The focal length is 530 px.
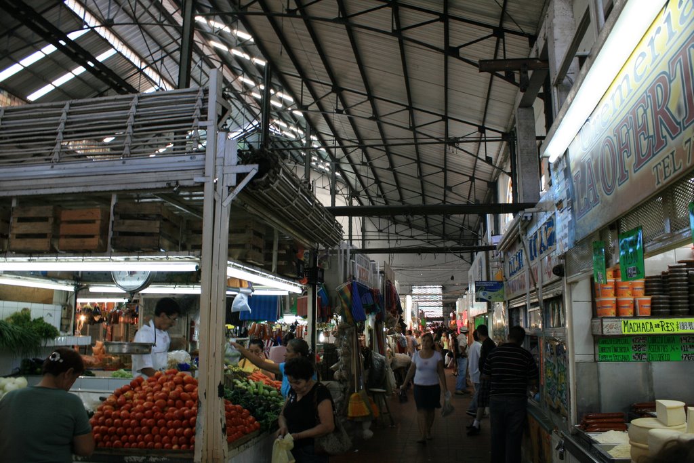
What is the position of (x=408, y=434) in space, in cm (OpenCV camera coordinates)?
(93, 307, 806)

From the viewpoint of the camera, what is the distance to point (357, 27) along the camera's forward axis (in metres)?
9.02

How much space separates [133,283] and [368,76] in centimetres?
753

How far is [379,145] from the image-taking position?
36.8ft

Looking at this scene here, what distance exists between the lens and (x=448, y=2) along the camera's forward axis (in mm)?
7969

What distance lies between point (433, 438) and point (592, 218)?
5076 mm

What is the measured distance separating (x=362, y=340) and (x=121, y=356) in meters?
5.87

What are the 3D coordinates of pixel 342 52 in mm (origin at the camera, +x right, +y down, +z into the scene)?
(-89, -3600, 10742)

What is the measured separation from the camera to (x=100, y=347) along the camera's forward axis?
7.37m

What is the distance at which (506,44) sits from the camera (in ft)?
28.6

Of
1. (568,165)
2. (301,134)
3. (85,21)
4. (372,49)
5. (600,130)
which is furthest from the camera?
(301,134)

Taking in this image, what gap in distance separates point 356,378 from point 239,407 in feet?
11.1

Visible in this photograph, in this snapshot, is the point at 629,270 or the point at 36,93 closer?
the point at 629,270

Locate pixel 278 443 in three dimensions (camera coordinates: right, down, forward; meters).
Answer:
(-0.46, 1.41, 3.57)

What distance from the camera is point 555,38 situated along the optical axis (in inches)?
219

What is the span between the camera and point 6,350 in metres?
5.63

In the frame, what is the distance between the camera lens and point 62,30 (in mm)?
12836

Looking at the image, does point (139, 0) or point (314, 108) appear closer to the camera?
point (139, 0)

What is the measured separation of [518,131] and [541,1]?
69.9 inches

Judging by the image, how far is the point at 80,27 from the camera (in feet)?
40.2

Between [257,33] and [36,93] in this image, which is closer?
[257,33]

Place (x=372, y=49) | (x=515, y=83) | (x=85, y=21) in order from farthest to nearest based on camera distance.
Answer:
1. (x=85, y=21)
2. (x=372, y=49)
3. (x=515, y=83)

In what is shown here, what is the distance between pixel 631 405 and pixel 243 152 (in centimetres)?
375
